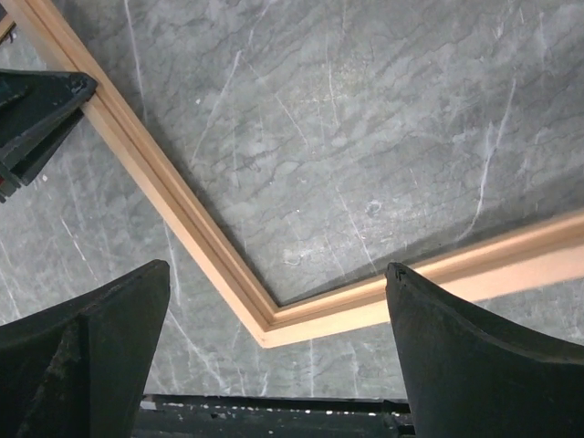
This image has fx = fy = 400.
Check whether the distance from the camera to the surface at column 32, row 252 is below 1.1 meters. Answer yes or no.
yes
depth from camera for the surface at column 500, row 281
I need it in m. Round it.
0.21 meters
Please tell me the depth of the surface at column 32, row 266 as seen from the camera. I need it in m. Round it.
0.44 meters
